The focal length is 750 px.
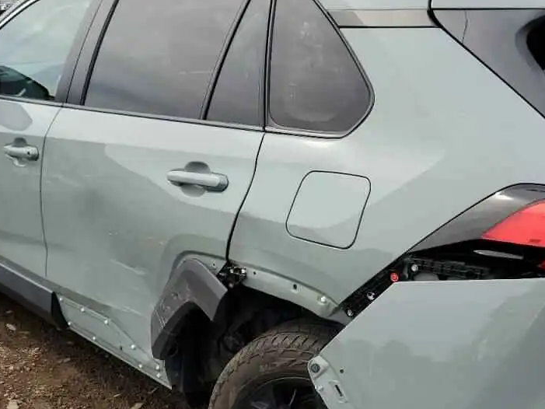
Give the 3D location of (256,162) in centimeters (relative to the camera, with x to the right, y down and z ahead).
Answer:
(-4, -13, 228)

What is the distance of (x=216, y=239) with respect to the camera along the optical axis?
7.70 ft

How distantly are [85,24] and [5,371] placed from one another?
5.57 feet

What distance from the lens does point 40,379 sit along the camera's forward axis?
11.9 feet

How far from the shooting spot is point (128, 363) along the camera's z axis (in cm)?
300

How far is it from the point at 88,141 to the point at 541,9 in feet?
5.70

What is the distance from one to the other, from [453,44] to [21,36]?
2.40 meters

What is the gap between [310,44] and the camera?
228 cm

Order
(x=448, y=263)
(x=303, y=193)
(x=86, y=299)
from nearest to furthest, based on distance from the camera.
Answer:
(x=448, y=263) < (x=303, y=193) < (x=86, y=299)

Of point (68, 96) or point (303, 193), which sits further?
point (68, 96)

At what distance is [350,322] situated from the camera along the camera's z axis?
1988 millimetres

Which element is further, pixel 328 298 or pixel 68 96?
pixel 68 96

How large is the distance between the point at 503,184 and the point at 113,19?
1.89 m

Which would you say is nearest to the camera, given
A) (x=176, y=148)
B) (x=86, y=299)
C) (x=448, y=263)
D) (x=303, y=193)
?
(x=448, y=263)

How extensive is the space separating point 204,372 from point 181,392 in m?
0.12

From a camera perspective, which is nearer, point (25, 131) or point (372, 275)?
point (372, 275)

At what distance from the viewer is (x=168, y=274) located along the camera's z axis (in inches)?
102

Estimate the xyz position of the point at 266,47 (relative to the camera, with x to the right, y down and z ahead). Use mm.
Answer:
(-16, -494, 2425)

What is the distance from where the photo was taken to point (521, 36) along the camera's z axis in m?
1.87

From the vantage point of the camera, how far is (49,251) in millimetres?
3241

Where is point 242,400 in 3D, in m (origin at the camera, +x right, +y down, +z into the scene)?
(-0.09, 0.62, 2.35)

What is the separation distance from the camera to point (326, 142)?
2.13 meters

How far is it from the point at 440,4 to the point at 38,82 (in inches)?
79.7
